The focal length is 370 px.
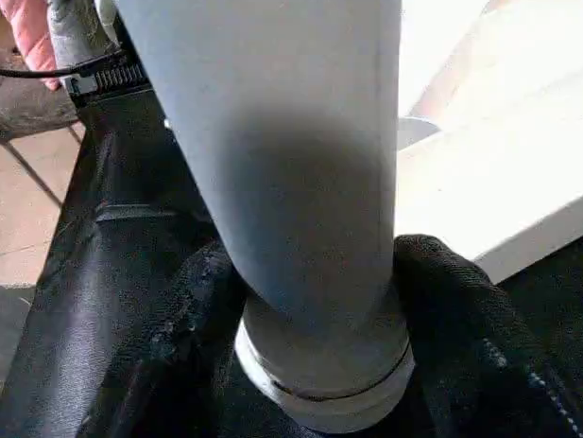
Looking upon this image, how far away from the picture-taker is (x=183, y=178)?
0.25 m

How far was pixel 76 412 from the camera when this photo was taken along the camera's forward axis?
0.497ft

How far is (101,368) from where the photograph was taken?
163 millimetres

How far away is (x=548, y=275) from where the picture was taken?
15.9 cm

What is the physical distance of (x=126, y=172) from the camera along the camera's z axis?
261 millimetres

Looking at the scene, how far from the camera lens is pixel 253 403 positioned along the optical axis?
0.469 ft

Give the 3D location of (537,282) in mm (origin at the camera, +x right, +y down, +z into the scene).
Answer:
(106, 27, 159)

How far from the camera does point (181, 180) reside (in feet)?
0.81

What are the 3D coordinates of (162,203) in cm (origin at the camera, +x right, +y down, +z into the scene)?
(-8.1, -0.9, 23.3)

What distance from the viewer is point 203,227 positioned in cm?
21.3

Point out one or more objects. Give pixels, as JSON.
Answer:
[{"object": "leg", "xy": [283, 164]}]
